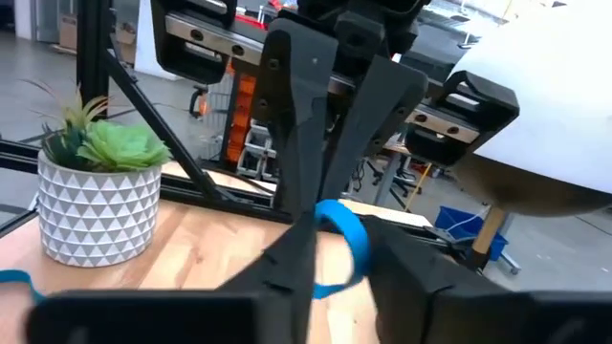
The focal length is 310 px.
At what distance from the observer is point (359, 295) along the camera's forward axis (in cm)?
44.9

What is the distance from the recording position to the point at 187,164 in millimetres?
541

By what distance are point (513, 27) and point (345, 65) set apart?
0.214 metres

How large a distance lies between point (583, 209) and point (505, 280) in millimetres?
2621

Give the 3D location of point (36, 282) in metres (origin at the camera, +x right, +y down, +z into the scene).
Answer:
(-0.294, 0.118, 0.333)

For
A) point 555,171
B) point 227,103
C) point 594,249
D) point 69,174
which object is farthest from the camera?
point 594,249

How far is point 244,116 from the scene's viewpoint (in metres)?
2.458

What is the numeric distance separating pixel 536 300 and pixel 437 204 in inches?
151.49

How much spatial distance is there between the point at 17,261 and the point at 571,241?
16.052 feet

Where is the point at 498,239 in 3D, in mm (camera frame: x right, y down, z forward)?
(1639, 560, 2629)

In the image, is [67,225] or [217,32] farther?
[67,225]

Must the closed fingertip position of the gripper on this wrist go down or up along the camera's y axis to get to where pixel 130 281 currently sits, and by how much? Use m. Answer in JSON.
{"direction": "down", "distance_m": 0.110}

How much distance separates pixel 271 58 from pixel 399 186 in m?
3.614

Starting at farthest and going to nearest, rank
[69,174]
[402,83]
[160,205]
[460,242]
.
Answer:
[460,242]
[160,205]
[69,174]
[402,83]

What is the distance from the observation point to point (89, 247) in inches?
14.10

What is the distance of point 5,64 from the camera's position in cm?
412.6

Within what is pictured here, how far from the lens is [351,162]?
4.86 inches

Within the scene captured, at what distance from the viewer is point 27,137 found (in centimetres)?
239.5

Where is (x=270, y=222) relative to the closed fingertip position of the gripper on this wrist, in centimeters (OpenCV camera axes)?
(-8.2, 7.3, 48.0)

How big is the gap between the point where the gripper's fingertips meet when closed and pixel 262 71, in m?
0.079

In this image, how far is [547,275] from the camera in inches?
104.23

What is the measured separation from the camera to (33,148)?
22.59 inches

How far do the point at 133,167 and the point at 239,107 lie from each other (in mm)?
2172

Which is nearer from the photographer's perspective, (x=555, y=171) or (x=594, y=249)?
(x=555, y=171)

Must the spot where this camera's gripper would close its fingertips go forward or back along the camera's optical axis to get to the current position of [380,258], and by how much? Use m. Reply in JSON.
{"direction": "back", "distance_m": 0.024}

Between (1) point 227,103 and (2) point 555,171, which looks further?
(1) point 227,103

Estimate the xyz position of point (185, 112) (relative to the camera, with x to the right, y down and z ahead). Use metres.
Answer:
(-1.641, -0.828, 4.131)
